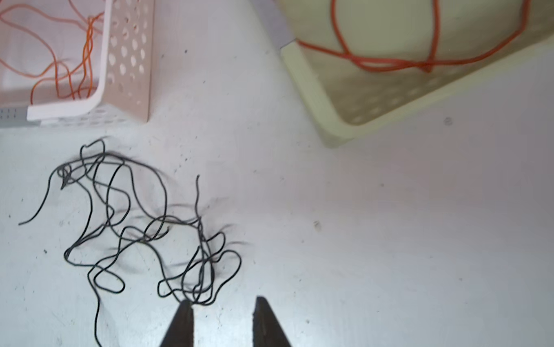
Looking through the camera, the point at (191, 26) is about twenty-six centimetres away.
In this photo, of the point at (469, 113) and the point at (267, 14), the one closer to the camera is the point at (267, 14).
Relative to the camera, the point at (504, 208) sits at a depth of twenty-four centimetres.
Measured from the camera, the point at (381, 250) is twenty-three centimetres away.
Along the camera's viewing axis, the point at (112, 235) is twenty-four centimetres out.
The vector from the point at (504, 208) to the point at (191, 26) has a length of twenty-nine centimetres.
